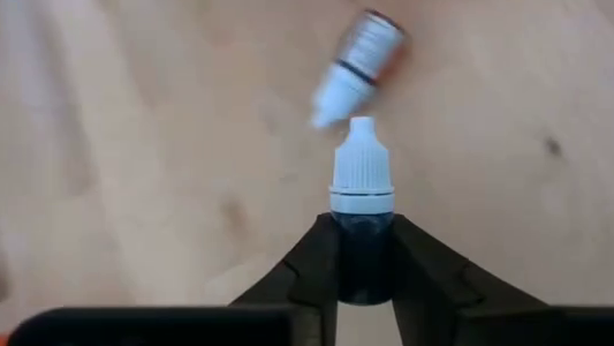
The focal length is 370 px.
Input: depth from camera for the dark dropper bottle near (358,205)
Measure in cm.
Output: 9.5 centimetres.
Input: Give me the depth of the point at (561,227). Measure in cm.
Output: It's roughly 12.1 centimetres from the lens.
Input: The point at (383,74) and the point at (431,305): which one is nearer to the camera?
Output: The point at (431,305), it seems.
